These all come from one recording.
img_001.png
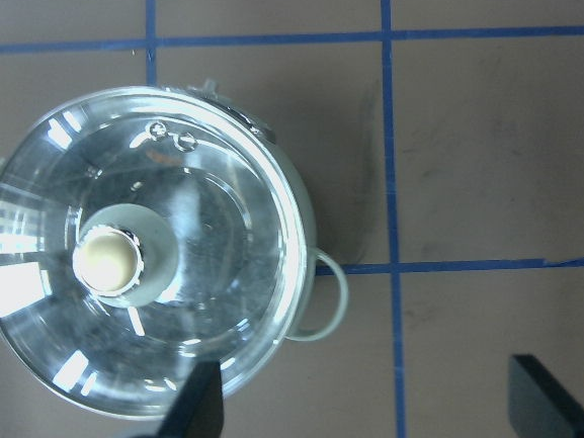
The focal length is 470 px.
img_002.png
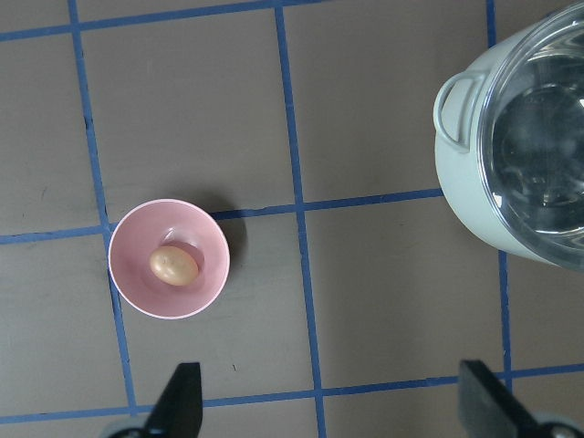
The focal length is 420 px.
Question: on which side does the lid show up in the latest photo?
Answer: right

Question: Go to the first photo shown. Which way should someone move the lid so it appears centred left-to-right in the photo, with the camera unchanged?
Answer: right

